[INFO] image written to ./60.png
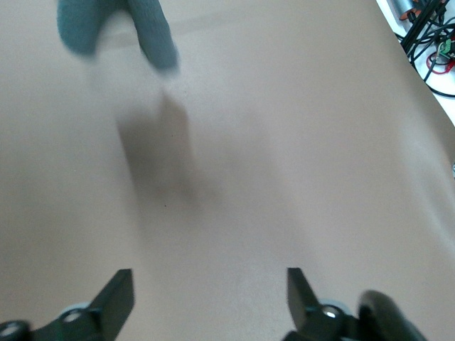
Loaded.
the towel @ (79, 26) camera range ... 0.256 meters
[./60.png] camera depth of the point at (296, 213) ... 0.429 meters
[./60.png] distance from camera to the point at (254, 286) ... 0.398 meters
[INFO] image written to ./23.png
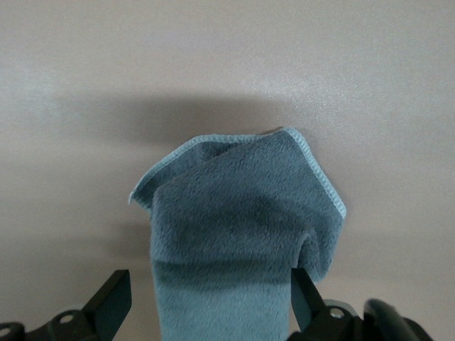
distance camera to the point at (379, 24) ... 0.167 meters
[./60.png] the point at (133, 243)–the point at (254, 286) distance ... 0.185 meters
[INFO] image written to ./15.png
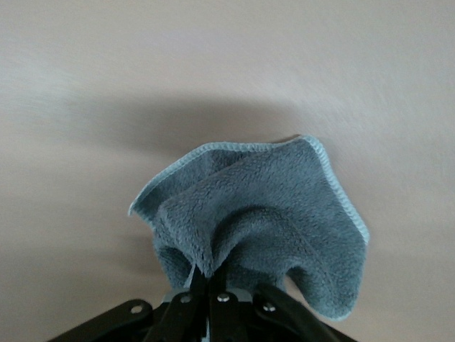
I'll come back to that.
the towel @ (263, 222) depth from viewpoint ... 0.155 meters
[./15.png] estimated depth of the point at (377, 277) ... 0.179 meters
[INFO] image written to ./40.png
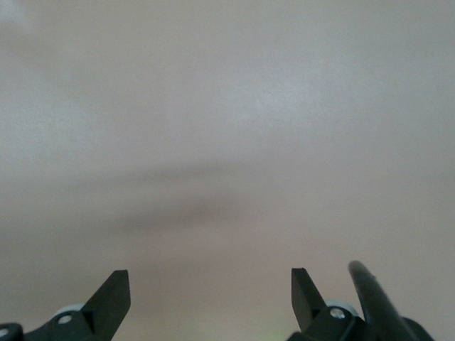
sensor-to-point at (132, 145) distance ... 0.616 meters
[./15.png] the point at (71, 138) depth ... 0.185 meters
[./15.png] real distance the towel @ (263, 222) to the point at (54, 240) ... 0.152 meters
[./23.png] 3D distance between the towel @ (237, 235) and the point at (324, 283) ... 0.086 meters
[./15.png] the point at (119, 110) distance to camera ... 0.178 meters
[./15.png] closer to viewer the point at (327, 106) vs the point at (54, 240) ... the point at (327, 106)
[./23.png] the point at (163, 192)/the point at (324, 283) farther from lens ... the point at (324, 283)
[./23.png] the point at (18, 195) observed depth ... 0.209 meters
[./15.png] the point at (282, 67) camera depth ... 0.164 meters
